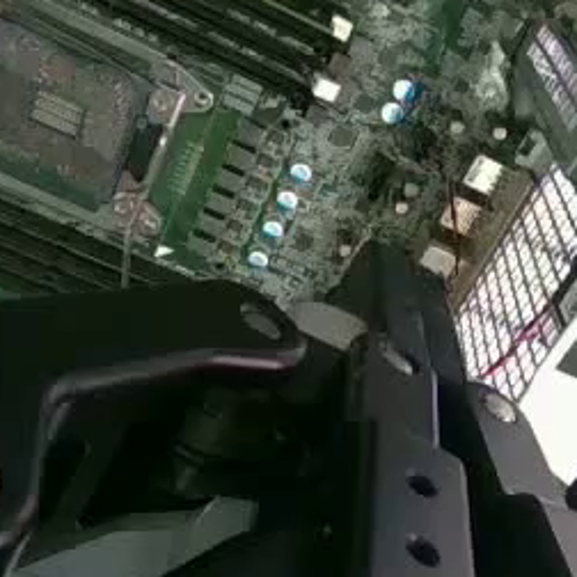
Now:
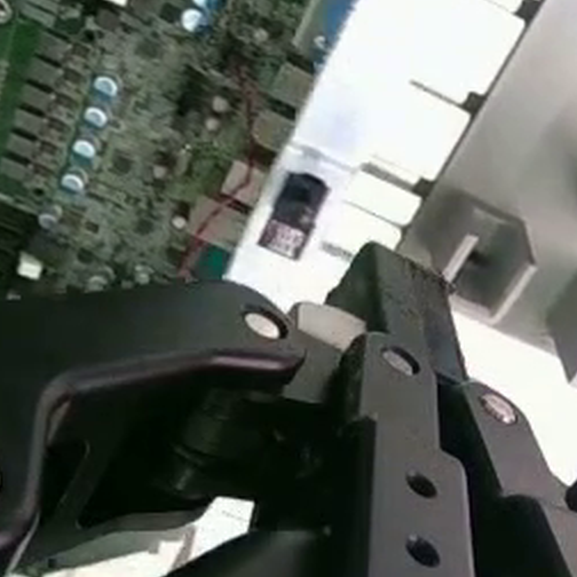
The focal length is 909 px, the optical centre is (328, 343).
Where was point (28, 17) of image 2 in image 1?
[229, 106]
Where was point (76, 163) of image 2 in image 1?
[260, 240]
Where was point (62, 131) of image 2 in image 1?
[249, 210]
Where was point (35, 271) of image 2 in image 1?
hidden
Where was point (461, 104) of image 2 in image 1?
out of view
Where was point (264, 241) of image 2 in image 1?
[563, 367]
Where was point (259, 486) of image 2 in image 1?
on the gripper
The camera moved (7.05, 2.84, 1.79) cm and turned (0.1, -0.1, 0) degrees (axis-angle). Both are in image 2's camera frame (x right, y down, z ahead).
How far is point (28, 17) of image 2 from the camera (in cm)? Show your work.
Same point in image 1: (229, 106)
Lens distortion: small
Without the rotation = (229, 106) rotated by (-0.1, 0.1, 0) degrees = (231, 108)
Parallax in x = 231 - 28 = 203 px
Pixels from centre = 231 - 328 = -97 px
Depth = (focal length * move right - pixels from centre * move ahead) / parallax = (909 * 7.05 - (-97) * 1.79) / 203 = (6408.45 - (-173.63)) / 203 = 6582.08 / 203 = 32.4 cm
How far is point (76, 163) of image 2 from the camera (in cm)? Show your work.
Same point in image 1: (260, 240)
Lens distortion: small
Without the rotation = (260, 240) rotated by (-0.1, 0.1, 0) degrees = (262, 242)
Parallax in x = 262 - 76 = 186 px
Pixels from centre = 262 - 328 = -66 px
Depth = (focal length * move right - pixels from centre * move ahead) / parallax = (909 * 7.05 - (-66) * 1.79) / 186 = (6408.45 - (-118.14)) / 186 = 6526.59 / 186 = 35.1 cm
